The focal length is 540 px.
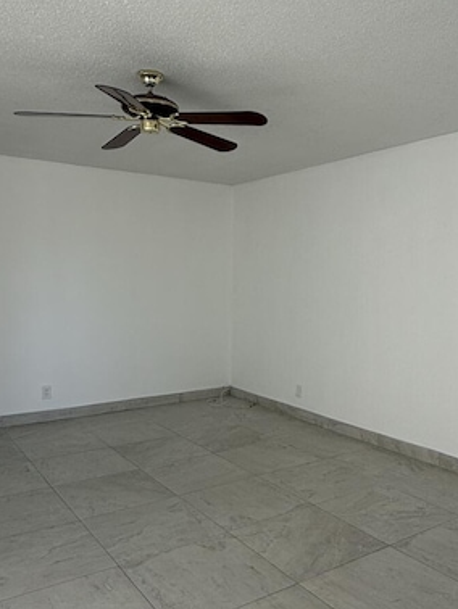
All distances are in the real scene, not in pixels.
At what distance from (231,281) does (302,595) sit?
176 inches

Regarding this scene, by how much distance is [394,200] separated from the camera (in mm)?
4425

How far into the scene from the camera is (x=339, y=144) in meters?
4.39

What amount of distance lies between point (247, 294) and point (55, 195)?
2.27 metres

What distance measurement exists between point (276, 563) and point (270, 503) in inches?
29.6

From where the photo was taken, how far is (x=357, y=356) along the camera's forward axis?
15.8ft

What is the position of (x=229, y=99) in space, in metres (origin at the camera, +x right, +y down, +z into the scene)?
(0.03, -1.28, 3.40)

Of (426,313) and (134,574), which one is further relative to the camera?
(426,313)

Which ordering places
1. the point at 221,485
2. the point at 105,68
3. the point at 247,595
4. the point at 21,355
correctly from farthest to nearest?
the point at 21,355 > the point at 221,485 > the point at 105,68 > the point at 247,595

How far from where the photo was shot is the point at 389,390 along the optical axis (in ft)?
14.7

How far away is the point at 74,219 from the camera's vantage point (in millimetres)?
5603

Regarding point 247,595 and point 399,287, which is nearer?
point 247,595

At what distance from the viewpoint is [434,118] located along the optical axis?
11.8 ft

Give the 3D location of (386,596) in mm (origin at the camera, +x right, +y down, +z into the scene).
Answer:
(728, 1330, 2375)

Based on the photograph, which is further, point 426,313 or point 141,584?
point 426,313

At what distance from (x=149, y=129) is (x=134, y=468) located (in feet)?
8.17

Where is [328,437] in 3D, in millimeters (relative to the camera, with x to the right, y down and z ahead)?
(953, 1239, 4924)

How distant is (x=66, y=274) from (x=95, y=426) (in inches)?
60.3

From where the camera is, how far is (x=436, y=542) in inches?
113

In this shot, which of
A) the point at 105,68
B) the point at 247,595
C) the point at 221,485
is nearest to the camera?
the point at 247,595

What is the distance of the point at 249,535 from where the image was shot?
3006 mm

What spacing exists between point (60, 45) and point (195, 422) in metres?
3.68

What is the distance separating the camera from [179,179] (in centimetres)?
612
